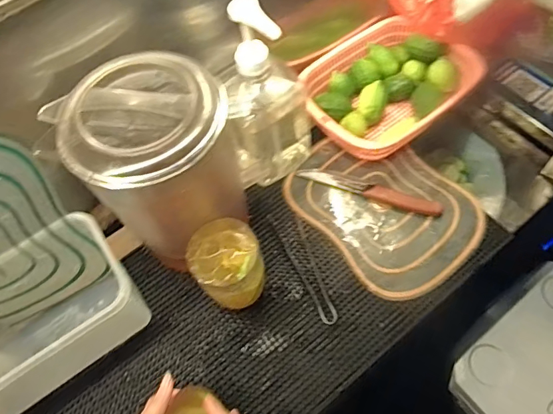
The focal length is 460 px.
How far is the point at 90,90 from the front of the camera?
0.474m

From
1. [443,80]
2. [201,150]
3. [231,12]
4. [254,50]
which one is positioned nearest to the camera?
[201,150]

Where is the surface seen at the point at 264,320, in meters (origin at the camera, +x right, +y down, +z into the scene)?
(-0.016, 0.155, 0.647)

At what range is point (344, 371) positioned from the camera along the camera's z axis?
1.991 ft

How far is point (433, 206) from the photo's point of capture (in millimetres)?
668

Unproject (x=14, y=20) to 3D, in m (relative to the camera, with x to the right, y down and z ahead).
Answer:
(-0.257, -0.184, 0.453)

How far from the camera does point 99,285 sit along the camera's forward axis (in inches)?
26.10

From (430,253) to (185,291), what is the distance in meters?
0.353

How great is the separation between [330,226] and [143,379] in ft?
1.073

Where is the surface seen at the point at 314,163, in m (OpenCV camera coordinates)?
(0.063, -0.073, 0.756)

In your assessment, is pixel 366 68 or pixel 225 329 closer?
pixel 225 329

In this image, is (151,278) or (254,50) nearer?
(254,50)

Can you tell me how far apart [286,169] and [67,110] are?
34.9cm

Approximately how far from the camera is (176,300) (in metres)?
0.666

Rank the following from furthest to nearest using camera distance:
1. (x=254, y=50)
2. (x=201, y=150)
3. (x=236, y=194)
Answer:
(x=236, y=194) → (x=254, y=50) → (x=201, y=150)

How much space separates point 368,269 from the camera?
2.169ft

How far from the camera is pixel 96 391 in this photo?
0.622m

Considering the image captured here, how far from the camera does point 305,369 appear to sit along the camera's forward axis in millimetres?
615

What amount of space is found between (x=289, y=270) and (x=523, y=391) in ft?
1.423

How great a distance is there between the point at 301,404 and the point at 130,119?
0.402m

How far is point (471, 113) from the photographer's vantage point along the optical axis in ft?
2.517

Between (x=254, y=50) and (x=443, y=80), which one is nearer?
(x=254, y=50)

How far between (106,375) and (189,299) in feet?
0.459
